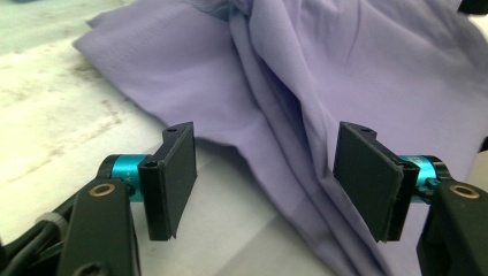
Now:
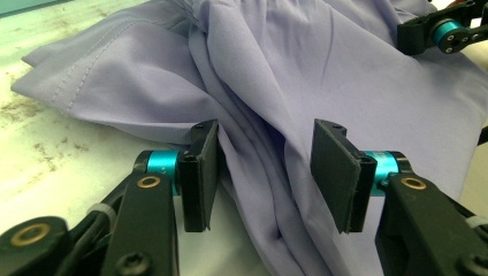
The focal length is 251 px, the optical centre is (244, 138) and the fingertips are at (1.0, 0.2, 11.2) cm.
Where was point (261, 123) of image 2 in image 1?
[293, 101]
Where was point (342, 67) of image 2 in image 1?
[365, 54]
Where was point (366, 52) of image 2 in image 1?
[390, 41]
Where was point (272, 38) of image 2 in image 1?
[304, 24]
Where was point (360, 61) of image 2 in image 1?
[383, 49]
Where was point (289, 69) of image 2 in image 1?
[317, 54]
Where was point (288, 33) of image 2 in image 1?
[319, 20]
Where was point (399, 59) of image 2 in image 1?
[423, 49]
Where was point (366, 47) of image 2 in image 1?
[390, 36]
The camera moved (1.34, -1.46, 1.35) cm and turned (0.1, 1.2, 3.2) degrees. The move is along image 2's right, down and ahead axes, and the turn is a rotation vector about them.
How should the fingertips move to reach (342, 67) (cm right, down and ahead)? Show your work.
Same point in image 1: (365, 54)
Lens distortion: small
Without the rotation = (365, 54) rotated by (-0.1, -1.2, -3.2) degrees = (354, 49)
Parallax in y = 49 - 67 = -18 px
Pixels from centre = 49 - 138 = -89 px
Depth = (focal length * move down - pixels from centre * move ahead) / parallax = (251 * (-1.46) - (-89) * 1.35) / (-18) = (-366.46 - (-120.15)) / (-18) = -246.31 / (-18) = 13.7 cm
Right of the camera = (x - centre x) * depth / focal length = (342 - 244) * 13.7 / 251 = 5.3 cm
Down from the camera = (y - centre y) * depth / focal length = (67 - 138) * 13.7 / 251 = -3.9 cm
From the fingertips = (right, down, depth) - fingertips = (5.3, -3.9, 13.7) - (1.0, 0.2, 11.2) = (4.3, -4.1, 2.5) cm
Would closing now pinch that exact spot? no
